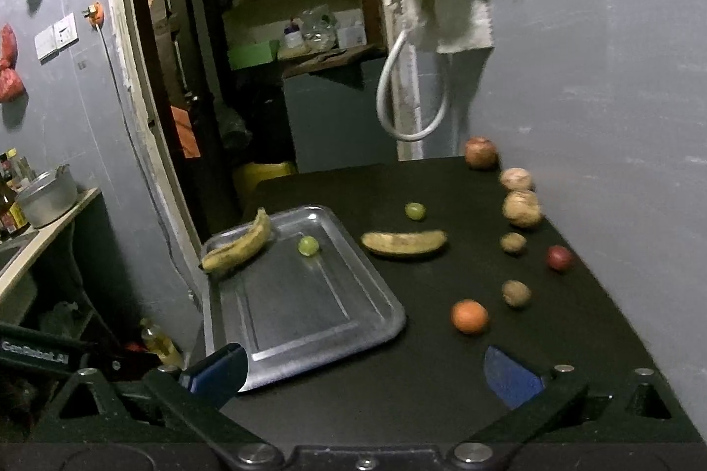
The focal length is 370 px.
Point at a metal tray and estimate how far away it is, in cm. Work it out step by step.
Pixel: (300, 313)
Edges: (204, 323), (370, 263)
Size in pixels = √((370 − 204)² + (323 − 263)²) = 177 px
Physical size ≈ 20.4 cm
Depth = focal length × physical size / size in pixels = 370 × 20.4 / 177 = 42.6 cm
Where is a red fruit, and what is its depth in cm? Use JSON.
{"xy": [560, 257], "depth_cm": 39.6}
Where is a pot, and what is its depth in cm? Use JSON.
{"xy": [50, 204], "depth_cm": 73.3}
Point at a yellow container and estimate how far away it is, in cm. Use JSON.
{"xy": [247, 175], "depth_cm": 181.3}
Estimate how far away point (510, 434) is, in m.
0.062
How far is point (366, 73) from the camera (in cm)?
118.7
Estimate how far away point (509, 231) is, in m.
0.487
